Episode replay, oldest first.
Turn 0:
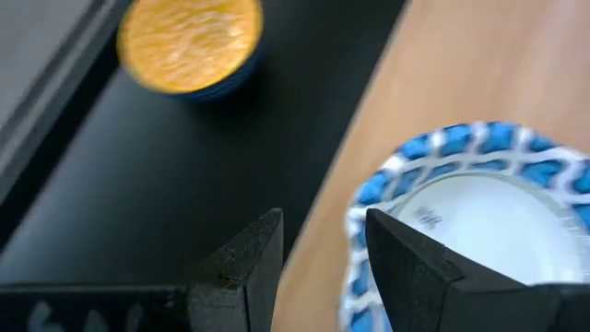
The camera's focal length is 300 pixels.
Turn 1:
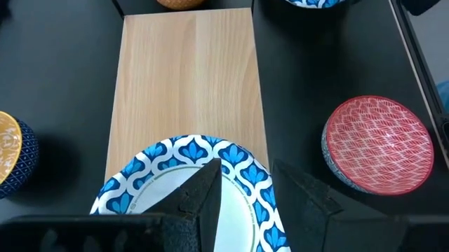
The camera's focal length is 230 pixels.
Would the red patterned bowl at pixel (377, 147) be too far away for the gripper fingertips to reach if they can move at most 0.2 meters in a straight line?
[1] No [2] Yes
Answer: [2] Yes
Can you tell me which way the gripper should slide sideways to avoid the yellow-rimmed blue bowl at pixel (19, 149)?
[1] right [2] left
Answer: [1] right
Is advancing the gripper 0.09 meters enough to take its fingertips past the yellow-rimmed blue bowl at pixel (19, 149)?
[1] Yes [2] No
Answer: [2] No
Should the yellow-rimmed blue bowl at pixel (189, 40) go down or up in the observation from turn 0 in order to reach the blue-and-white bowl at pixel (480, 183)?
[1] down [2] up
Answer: [1] down
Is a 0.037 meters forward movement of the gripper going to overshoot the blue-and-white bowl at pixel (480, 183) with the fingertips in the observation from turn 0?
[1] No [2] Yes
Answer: [1] No
